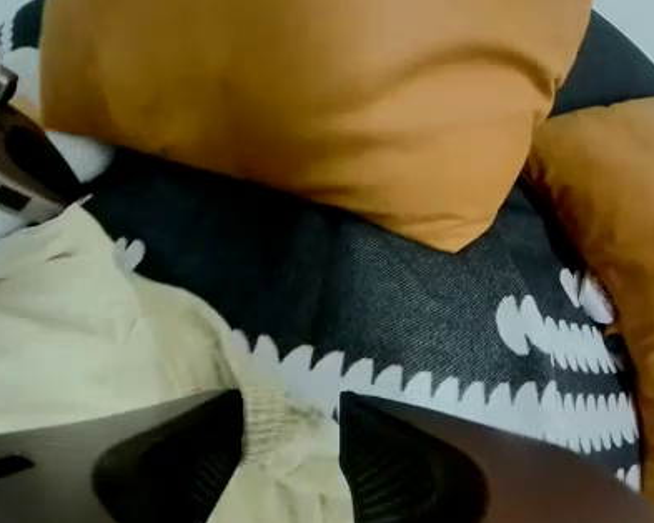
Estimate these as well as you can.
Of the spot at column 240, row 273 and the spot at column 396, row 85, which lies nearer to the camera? spot at column 396, row 85
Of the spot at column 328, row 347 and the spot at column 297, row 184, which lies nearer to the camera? spot at column 328, row 347
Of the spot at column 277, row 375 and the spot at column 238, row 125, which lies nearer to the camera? spot at column 277, row 375
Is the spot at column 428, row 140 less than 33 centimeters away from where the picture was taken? Yes.
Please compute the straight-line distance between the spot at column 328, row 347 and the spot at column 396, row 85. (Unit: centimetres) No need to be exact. 16
